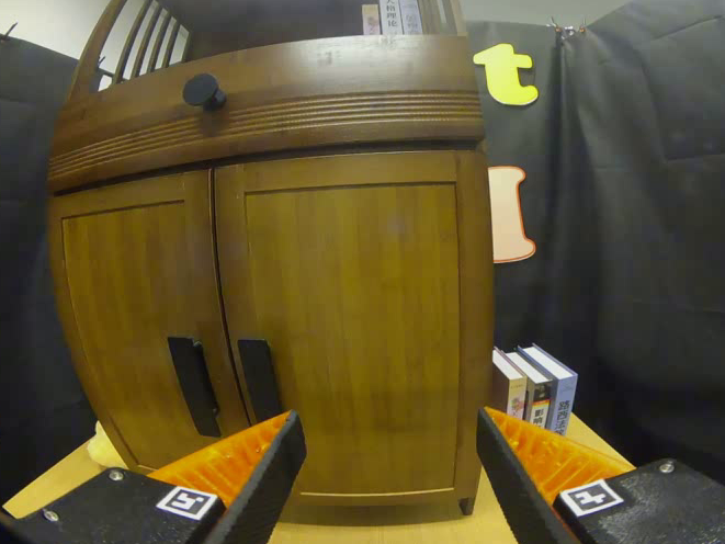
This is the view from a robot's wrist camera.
please estimate depth for the surface at (292,45)
roughly 300 mm
What is the distance between the surface at (331,138) and the surface at (405,105), measured point to point?
roughly 80 mm
Pick the farther one: the surface at (324,114) or the surface at (386,395).
the surface at (386,395)
How far does the camera sit from the surface at (405,105)?
roughly 299 mm
Depth reading at the surface at (227,349)?
roughly 347 mm
is the surface at (218,479) further away than 50 mm from cam
Reply YES or NO.
YES
